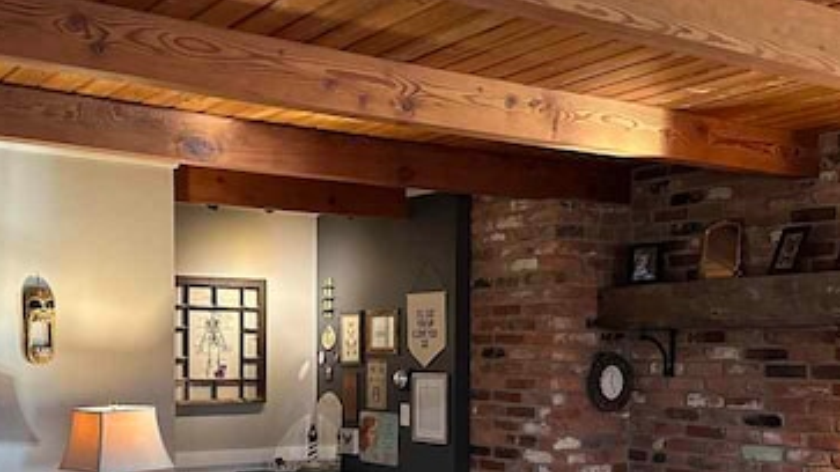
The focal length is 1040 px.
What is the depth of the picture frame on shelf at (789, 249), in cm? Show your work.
Edge pixels: (797, 223), (779, 274)
Actual size ≈ 22.3 cm
Size in pixels = √((797 - 779)² + (274 - 223)²) = 54 px
Depth = focal length × actual size / size in pixels = 1040 × 22.3 / 54 = 429.5 cm
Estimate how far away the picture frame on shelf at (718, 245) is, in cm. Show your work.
Edge pixels: (720, 220), (720, 279)
Actual size ≈ 26.2 cm
Size in pixels = 279 - 220 = 59 px
Depth = focal length × actual size / size in pixels = 1040 × 26.2 / 59 = 461.8 cm
